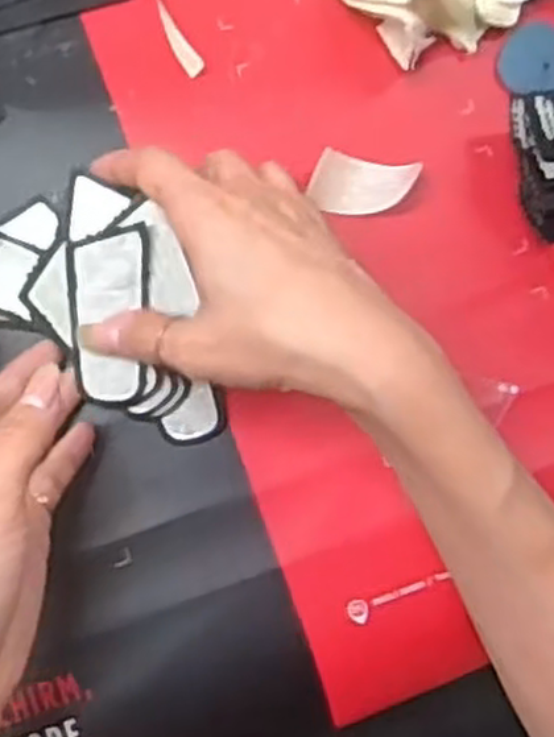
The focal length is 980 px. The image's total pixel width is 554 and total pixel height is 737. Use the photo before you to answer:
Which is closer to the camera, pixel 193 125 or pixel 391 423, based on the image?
pixel 391 423

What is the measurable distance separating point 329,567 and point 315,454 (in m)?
0.049

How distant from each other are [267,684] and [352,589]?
0.055 meters

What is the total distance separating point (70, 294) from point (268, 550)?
0.137 meters

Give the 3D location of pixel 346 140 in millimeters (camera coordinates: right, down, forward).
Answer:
(31, -102, 443)

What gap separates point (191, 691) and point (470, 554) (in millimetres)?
142

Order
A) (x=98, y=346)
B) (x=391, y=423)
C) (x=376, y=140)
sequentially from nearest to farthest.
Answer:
(x=391, y=423), (x=98, y=346), (x=376, y=140)

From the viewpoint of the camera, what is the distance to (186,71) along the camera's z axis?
443mm

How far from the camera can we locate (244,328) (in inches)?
13.59

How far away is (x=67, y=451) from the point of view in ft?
1.308

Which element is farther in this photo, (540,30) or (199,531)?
(540,30)

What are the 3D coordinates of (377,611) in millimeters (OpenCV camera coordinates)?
(43, 104, 419)

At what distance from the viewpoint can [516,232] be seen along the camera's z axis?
0.461 m

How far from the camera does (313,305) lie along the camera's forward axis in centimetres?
33.9

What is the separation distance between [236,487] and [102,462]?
0.193 ft

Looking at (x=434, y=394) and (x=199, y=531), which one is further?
(x=199, y=531)

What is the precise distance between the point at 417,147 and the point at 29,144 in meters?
0.176

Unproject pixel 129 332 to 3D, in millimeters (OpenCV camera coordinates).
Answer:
(-59, -14, 389)

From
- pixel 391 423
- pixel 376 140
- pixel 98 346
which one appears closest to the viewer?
pixel 391 423

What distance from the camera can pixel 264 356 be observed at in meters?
0.343

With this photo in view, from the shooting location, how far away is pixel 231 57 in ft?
1.479

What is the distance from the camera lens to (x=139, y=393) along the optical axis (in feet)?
1.345

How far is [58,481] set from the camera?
39.4cm
